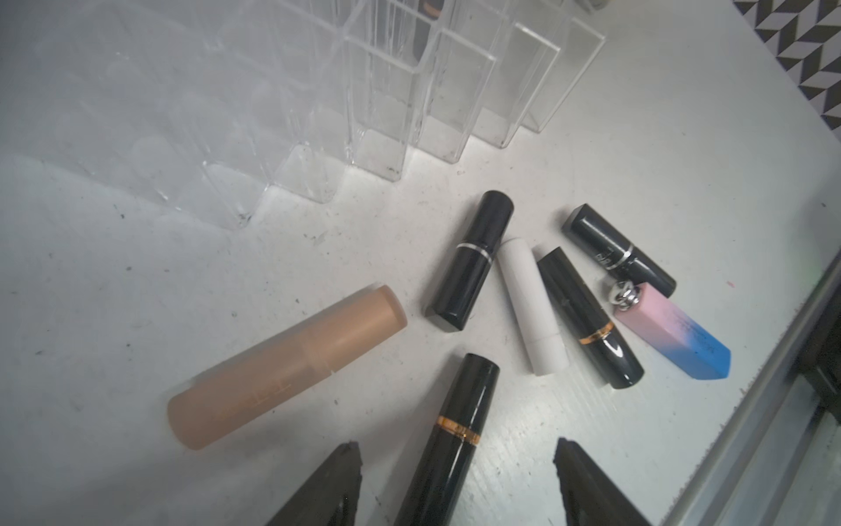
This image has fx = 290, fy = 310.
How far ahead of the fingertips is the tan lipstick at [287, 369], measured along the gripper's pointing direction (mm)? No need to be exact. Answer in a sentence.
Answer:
Depth-wise, along the approach, the tan lipstick at [287, 369] lies in front of the fingers by 27 millimetres.
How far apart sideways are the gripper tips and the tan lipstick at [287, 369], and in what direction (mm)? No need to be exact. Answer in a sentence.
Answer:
To be in line with the tan lipstick at [287, 369], the fingertips should slide 63 millimetres left.
